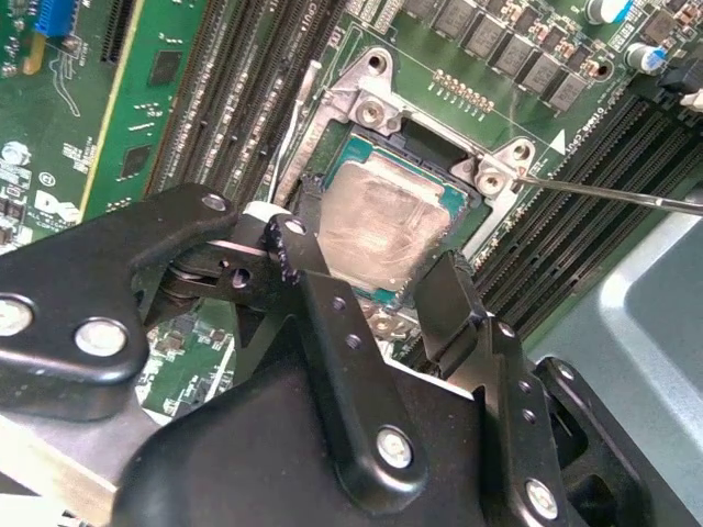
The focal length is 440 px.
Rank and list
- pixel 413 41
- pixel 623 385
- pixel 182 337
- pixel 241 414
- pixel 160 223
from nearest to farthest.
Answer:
pixel 241 414
pixel 160 223
pixel 413 41
pixel 623 385
pixel 182 337

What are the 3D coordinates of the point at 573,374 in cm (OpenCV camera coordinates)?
(5.8, 2.9, 11.2)

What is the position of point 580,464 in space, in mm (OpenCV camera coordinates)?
(50, 44, 93)

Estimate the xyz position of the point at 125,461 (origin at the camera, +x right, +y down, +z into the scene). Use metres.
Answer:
(-0.028, 0.026, 0.055)

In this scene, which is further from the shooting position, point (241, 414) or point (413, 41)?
point (413, 41)

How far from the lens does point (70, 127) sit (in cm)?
14.2

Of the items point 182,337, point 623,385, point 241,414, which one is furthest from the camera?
point 182,337

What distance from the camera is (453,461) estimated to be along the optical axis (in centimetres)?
7.3

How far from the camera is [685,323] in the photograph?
0.141 m

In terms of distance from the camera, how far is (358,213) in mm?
149

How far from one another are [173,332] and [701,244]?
0.670 ft

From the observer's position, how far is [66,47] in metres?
0.130

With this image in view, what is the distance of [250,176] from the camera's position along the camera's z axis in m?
0.149

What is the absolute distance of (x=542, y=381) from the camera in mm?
108

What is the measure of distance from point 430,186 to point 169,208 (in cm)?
8.6

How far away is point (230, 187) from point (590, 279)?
142 millimetres

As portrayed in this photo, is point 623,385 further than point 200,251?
Yes

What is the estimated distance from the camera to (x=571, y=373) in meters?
0.112

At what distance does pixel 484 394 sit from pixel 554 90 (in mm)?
95

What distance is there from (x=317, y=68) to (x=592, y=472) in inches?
4.97

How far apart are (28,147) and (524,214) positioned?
173 mm

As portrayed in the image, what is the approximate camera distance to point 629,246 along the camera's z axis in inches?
6.48

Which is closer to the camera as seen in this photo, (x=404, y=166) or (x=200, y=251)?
(x=200, y=251)
